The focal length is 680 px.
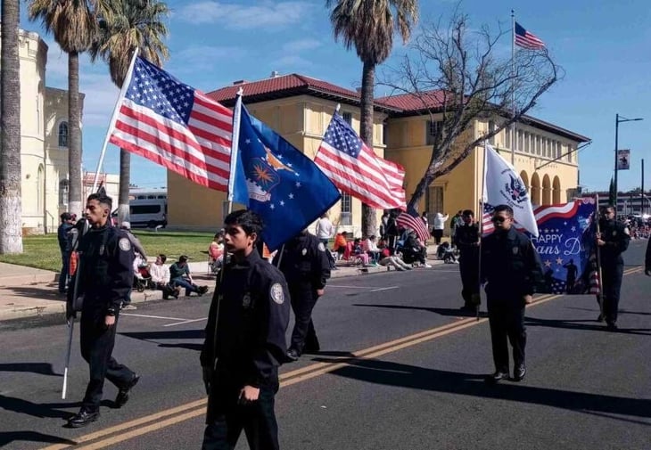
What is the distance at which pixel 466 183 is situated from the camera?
44188 millimetres

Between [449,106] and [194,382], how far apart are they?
94.6 ft

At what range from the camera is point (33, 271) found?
1736 centimetres

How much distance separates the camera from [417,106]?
1763 inches

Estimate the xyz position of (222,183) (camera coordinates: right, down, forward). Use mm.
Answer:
(-1202, -489, 7938)

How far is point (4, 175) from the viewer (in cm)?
1958

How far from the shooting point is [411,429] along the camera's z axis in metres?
5.57

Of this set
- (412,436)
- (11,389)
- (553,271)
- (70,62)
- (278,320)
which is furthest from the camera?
(70,62)

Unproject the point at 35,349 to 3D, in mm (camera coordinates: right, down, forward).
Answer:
(-3760, 1617, 8812)

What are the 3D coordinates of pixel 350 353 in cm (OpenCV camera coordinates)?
(32, 161, 852)

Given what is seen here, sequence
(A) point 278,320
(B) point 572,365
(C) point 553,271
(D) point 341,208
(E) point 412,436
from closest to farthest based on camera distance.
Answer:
1. (A) point 278,320
2. (E) point 412,436
3. (B) point 572,365
4. (C) point 553,271
5. (D) point 341,208

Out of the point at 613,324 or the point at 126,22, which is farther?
the point at 126,22

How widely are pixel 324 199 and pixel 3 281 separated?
1175 cm

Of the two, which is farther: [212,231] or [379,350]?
[212,231]

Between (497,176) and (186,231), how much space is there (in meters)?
36.4

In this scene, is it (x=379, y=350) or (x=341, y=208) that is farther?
(x=341, y=208)

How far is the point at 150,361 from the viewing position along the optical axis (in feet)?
26.5

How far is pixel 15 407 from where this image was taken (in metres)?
6.05

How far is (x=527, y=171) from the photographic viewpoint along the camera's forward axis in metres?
50.2

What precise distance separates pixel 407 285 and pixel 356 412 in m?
11.3

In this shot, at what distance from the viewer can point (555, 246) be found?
1028 cm

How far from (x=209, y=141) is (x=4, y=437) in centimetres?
392

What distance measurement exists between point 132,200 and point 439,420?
61.1m
